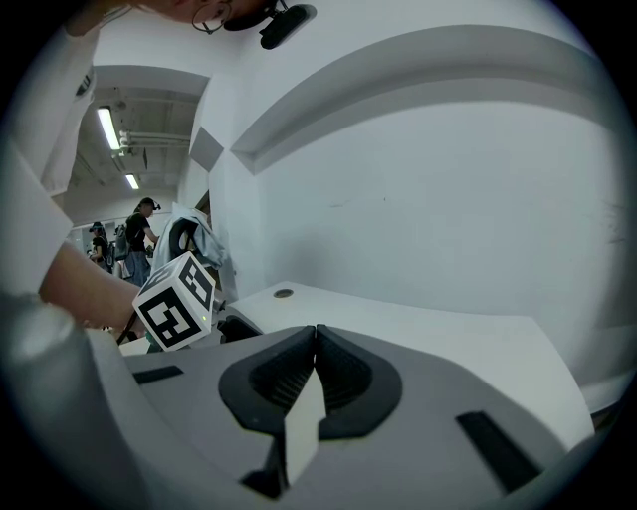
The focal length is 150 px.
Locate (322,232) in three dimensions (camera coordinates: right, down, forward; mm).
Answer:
(13, -78, 611)

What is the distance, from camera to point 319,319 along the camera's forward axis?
355 millimetres

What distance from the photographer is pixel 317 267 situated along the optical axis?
26.20 inches

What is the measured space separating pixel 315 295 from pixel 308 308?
0.238 feet

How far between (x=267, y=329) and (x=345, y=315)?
197 millimetres

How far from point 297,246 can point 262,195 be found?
0.393 m

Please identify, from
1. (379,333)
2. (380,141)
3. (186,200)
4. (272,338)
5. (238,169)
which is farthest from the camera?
(186,200)

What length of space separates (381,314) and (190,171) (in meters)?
2.913

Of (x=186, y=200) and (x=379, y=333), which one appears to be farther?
(x=186, y=200)

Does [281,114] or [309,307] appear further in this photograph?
[281,114]

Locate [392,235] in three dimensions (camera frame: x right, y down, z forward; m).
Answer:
(0.233, -0.051, 0.452)

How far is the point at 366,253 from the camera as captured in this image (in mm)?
517

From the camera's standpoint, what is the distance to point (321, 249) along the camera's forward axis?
63.1 cm

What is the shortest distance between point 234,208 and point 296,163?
43.1cm

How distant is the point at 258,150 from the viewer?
77.8 centimetres

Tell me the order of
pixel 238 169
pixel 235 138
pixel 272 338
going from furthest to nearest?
pixel 238 169
pixel 235 138
pixel 272 338

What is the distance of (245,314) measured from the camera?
15.22 inches

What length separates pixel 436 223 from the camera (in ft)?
1.204

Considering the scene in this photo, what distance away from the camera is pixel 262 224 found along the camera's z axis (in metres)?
0.863

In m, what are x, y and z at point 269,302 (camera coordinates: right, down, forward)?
(-0.159, 0.160, 0.449)

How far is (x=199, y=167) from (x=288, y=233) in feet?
5.307

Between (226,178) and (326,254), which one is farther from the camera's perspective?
(226,178)

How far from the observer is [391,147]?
392 millimetres
